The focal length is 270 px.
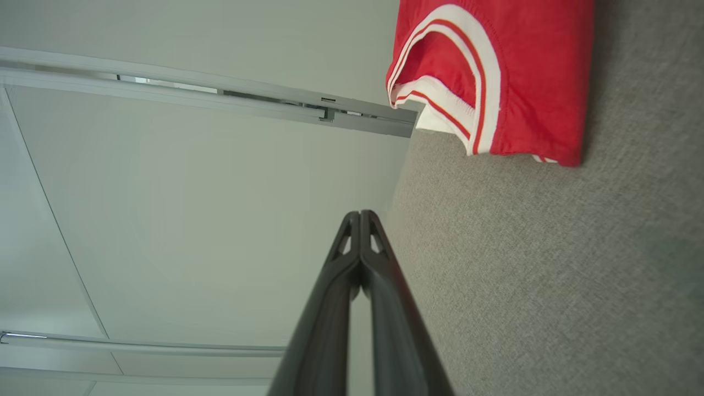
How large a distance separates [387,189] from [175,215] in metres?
0.554

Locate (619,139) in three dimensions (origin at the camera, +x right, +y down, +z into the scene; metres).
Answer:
(0.108, -0.023, 0.105)

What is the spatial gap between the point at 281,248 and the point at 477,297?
2.176 feet

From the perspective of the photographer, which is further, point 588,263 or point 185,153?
point 185,153

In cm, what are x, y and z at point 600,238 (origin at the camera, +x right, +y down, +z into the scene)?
(10.3, 1.7, 10.9)

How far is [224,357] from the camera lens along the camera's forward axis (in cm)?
91.2

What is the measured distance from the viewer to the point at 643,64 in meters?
0.098

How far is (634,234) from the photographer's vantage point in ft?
0.320

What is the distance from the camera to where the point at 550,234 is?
13.1 cm

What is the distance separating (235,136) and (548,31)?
62.0cm

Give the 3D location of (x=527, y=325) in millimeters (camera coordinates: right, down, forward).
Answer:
(91, 67, 138)

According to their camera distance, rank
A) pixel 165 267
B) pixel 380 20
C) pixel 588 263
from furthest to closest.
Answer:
pixel 165 267 > pixel 380 20 > pixel 588 263

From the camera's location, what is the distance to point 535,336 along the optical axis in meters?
0.133

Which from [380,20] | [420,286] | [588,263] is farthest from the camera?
[380,20]

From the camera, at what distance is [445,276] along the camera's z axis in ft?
0.691

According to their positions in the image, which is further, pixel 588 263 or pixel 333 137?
pixel 333 137

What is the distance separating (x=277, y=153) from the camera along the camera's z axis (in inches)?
25.49

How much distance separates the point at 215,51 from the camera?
546mm

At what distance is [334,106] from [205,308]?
0.731 metres

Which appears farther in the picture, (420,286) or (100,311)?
(100,311)

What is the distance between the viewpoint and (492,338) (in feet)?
0.523

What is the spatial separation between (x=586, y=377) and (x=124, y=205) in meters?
0.870
